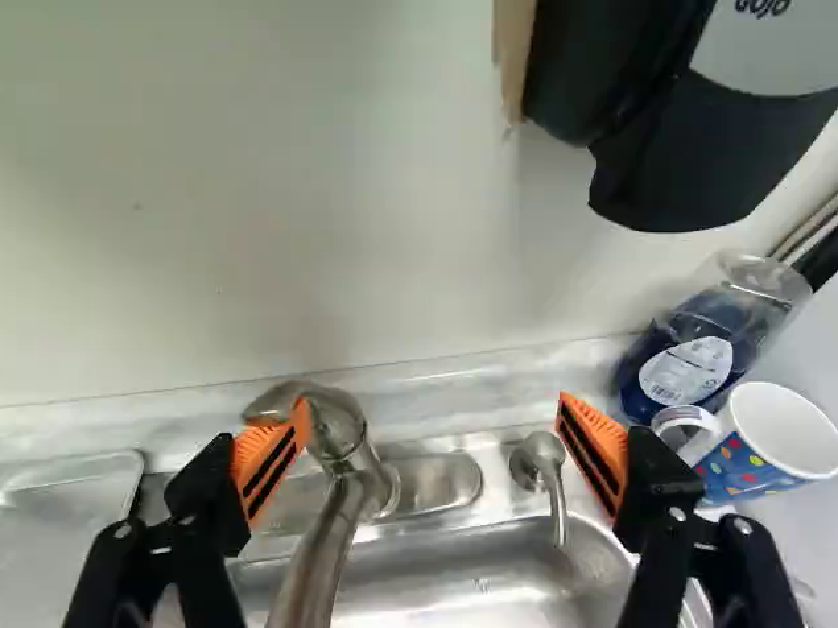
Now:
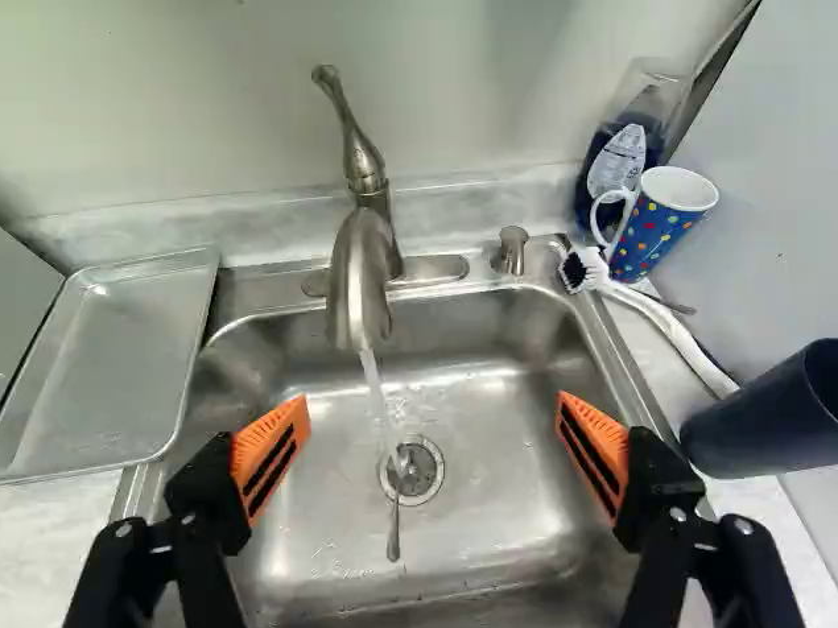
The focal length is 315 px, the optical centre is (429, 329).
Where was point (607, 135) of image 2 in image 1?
[672, 336]
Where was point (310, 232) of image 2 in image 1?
hidden
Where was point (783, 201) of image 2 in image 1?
out of view
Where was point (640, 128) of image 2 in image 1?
[725, 343]
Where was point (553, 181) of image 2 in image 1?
[591, 364]
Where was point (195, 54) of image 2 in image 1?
[78, 268]
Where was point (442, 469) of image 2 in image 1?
out of view
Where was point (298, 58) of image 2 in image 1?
[234, 266]
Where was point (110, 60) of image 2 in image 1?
out of view
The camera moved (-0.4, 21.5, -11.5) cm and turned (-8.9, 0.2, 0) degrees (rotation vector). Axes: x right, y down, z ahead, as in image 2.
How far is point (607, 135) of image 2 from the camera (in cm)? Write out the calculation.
Same point in image 1: (672, 336)
Lens distortion: small
Corrected for the turn = (672, 336) rotated by (8.9, -0.2, 0) degrees = (672, 287)
Parallax in y = 287 - 135 = 152 px
Pixels from centre = 287 - 329 = -42 px
Depth = (focal length × move down - pixels from centre × move ahead) / parallax = (315 × 21.5 - (-42) × (-11.5)) / 152 = (6772.5 - 483) / 152 = 6289.5 / 152 = 41.4 cm
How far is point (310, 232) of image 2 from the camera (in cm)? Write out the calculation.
Same point in image 1: hidden, so can't triangulate
Estimated depth ≈ 50.8 cm
